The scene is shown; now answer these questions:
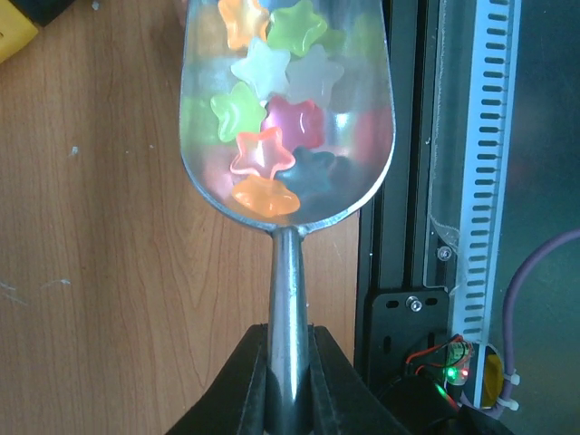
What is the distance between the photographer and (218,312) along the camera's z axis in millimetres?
267

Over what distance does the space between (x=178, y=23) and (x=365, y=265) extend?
22.4 cm

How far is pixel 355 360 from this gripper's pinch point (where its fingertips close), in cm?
22.2

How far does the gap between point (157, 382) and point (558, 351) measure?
1.189 feet

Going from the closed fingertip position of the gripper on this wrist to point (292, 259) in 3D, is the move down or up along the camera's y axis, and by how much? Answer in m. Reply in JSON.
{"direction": "up", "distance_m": 0.024}

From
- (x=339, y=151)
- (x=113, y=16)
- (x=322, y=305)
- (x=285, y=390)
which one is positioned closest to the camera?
(x=285, y=390)

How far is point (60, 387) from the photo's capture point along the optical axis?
25.3 centimetres

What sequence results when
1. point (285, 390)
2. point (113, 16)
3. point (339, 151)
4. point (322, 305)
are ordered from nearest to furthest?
point (285, 390)
point (339, 151)
point (113, 16)
point (322, 305)

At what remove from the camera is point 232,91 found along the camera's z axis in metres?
0.116

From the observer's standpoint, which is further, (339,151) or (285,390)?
(339,151)

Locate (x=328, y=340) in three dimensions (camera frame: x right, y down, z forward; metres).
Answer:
(0.010, 0.027, 0.080)

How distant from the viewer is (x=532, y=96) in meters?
0.294

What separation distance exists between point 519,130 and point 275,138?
0.274m

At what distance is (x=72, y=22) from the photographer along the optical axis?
22.7 centimetres

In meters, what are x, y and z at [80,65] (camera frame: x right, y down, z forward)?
(-0.136, -0.101, 0.231)

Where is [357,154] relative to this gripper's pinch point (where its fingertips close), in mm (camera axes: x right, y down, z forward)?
(21, -54, 13)

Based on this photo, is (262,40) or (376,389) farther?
(376,389)

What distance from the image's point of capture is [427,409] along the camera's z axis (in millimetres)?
250

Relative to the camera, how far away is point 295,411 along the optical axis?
68mm

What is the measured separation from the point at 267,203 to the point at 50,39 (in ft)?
0.722

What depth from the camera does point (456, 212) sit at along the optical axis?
0.963 ft

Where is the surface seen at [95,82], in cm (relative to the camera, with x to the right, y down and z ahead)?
(-12.7, -9.2, 23.4)

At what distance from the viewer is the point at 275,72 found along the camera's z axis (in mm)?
117

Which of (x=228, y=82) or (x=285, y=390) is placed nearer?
(x=285, y=390)

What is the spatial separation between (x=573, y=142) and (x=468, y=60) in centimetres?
12.6

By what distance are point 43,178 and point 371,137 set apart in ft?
0.747

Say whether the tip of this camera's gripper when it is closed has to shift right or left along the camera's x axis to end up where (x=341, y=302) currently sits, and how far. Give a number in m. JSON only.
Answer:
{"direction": "right", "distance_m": 0.043}
